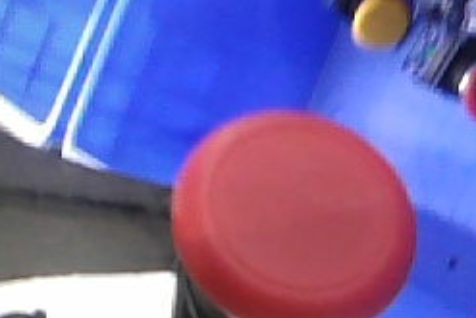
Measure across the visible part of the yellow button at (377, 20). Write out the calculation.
Actual size ~ 3.6 cm
Endpoints: (353, 20), (409, 20)
Apparent size = 409 - 353 = 56 px
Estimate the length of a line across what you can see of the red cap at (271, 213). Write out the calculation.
Actual size ~ 3.8 cm
Endpoints: (184, 170), (405, 280)
Apparent size = sqrt((405 - 184)**2 + (280 - 170)**2) = 247 px
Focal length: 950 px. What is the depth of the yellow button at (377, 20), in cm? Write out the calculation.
Distance from the camera = focal length * actual size / apparent size = 950 * 3.6 / 56 = 61.1 cm
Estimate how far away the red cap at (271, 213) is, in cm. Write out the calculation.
Distance from the camera = focal length * actual size / apparent size = 950 * 3.8 / 247 = 14.6 cm
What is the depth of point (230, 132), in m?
0.153
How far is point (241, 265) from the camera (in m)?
0.139
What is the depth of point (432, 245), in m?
0.529
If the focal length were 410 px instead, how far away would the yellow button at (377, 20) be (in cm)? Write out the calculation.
Distance from the camera = focal length * actual size / apparent size = 410 * 3.6 / 56 = 26.4 cm
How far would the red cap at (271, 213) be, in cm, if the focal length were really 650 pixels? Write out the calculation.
Distance from the camera = focal length * actual size / apparent size = 650 * 3.8 / 247 = 10.0 cm
